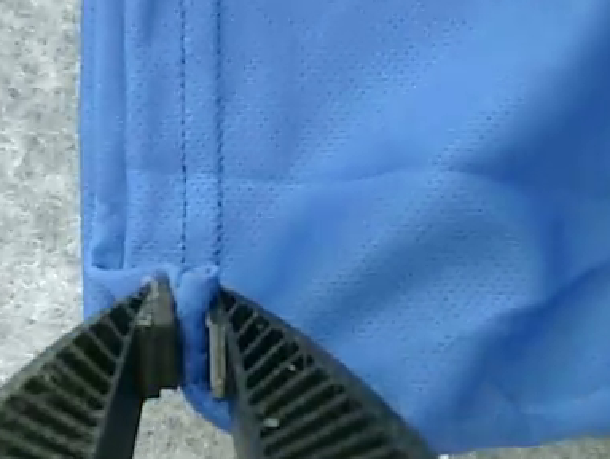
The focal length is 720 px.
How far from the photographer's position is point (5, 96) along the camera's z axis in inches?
5.68

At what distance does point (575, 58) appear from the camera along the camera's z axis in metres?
0.142

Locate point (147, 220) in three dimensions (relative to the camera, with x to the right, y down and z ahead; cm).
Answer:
(-3.1, -0.2, 14.0)

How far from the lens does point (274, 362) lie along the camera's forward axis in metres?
0.108

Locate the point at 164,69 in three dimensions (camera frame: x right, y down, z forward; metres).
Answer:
(-0.027, -0.031, 0.137)

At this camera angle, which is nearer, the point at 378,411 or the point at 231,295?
the point at 378,411

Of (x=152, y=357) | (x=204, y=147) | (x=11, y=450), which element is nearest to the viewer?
(x=11, y=450)

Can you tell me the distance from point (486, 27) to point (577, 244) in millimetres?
47

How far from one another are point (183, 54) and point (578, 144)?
7.9cm

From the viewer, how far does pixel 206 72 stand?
0.139 metres

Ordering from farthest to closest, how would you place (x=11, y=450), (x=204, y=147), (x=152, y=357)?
(x=204, y=147)
(x=152, y=357)
(x=11, y=450)

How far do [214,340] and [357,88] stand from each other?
0.057 m

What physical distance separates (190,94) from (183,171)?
0.015 m

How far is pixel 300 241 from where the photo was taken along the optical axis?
14.4cm

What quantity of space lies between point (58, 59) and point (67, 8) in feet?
0.035

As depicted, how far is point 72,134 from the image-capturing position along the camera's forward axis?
0.147 meters

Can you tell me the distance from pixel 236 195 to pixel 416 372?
0.163 ft

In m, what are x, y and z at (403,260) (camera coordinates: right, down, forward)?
(0.019, 0.006, 0.145)

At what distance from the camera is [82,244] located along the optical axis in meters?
0.149

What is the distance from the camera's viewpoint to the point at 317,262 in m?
0.144

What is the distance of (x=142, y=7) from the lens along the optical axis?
13.4 cm

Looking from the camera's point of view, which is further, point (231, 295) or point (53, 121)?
point (53, 121)
